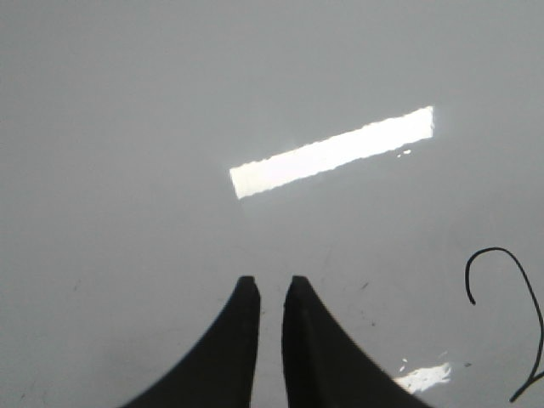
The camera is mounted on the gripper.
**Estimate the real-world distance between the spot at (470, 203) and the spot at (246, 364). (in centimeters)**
31.2 centimeters

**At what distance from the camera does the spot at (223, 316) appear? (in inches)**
3.5 inches

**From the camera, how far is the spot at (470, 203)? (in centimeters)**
34.0 centimeters

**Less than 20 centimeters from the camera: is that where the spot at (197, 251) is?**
No

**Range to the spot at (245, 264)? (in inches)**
12.5 inches

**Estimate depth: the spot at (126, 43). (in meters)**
0.397 meters

